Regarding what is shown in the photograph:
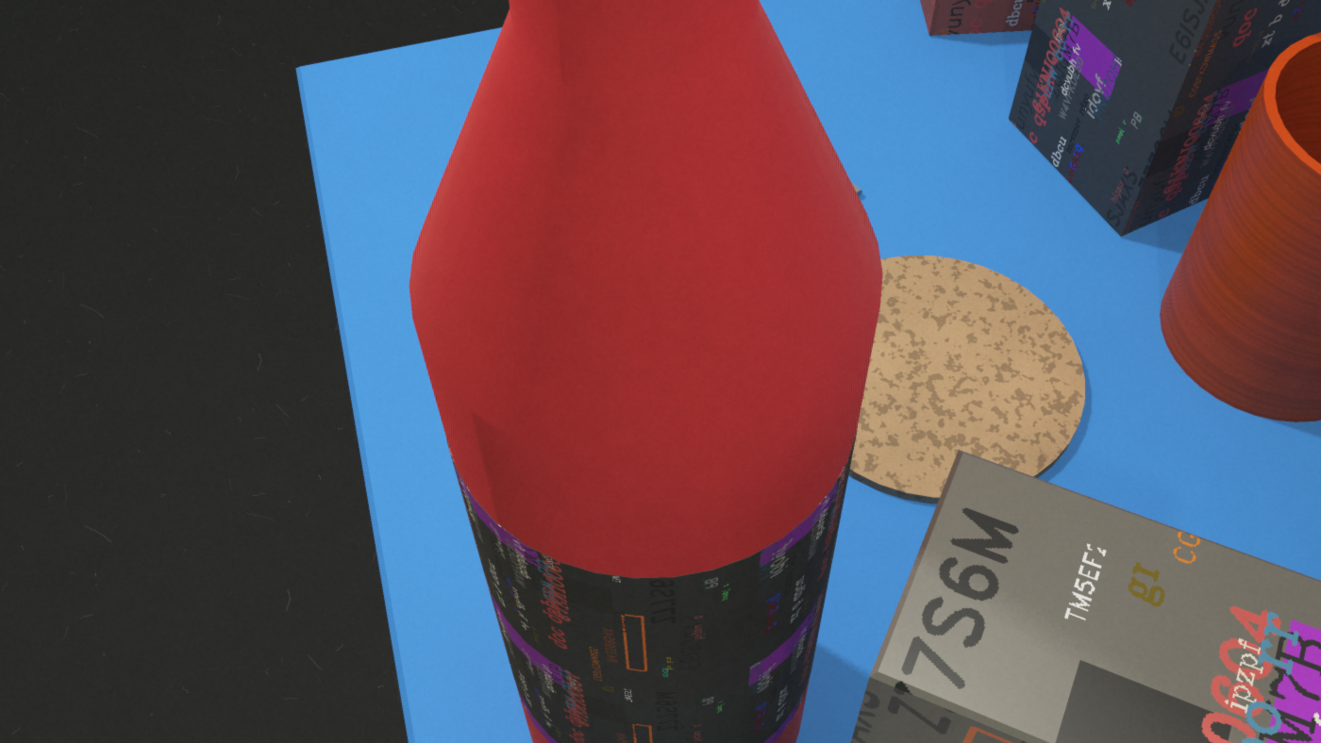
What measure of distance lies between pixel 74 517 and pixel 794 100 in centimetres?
129.0

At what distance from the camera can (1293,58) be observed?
0.37 m

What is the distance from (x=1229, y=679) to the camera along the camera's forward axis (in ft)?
0.56

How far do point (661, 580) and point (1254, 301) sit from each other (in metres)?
0.24

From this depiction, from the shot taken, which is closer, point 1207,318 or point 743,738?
point 743,738

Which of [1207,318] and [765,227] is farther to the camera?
[1207,318]

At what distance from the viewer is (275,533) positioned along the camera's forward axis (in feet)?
4.23

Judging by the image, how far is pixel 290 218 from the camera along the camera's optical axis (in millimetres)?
1531

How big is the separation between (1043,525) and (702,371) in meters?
0.05

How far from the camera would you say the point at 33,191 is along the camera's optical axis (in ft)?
5.13

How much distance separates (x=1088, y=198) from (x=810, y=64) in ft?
0.39

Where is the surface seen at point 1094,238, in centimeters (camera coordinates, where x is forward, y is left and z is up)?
(45.7, -15.1, 4.7)

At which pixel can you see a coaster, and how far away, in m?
(962, 378), 0.418 m

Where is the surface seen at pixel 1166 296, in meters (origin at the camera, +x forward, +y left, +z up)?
(0.432, -0.167, 0.025)

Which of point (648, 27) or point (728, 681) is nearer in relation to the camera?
point (648, 27)

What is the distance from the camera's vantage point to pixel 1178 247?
0.45m

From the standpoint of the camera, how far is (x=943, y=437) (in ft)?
1.33

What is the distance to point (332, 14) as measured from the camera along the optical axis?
68.58 inches
